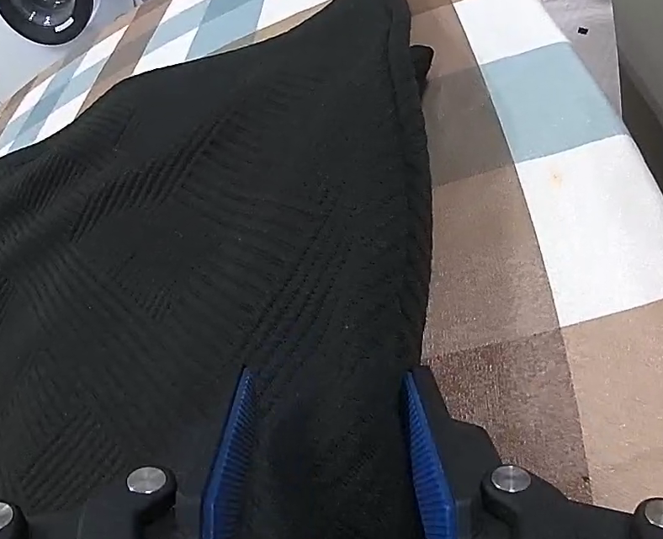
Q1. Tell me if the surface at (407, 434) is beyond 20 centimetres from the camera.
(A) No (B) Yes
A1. A

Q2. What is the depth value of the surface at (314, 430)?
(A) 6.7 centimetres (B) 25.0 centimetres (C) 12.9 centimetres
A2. C

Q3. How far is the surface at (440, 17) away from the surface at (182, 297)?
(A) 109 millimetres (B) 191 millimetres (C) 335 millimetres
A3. B

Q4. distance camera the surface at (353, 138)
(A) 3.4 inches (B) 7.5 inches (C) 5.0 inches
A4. B

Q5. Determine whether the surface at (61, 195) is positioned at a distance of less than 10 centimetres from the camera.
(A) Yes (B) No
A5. B

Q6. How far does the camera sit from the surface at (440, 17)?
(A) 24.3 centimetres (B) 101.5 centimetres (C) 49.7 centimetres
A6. A

